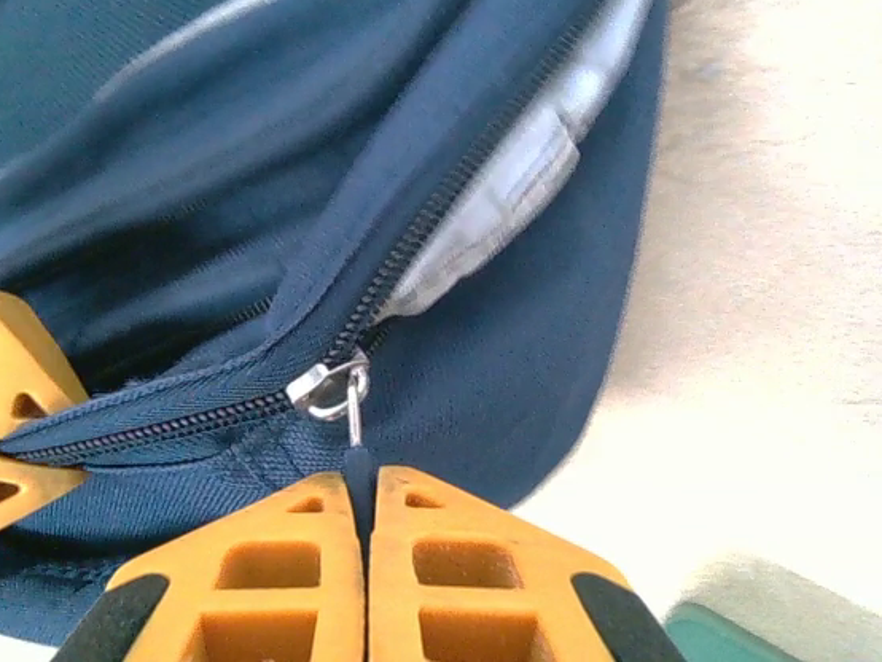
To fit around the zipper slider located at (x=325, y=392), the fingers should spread 1.2 centimeters.
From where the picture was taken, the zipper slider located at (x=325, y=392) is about 9.6 centimeters away.
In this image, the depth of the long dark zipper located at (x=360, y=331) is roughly 9.7 centimeters.
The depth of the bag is 9.7 centimeters.
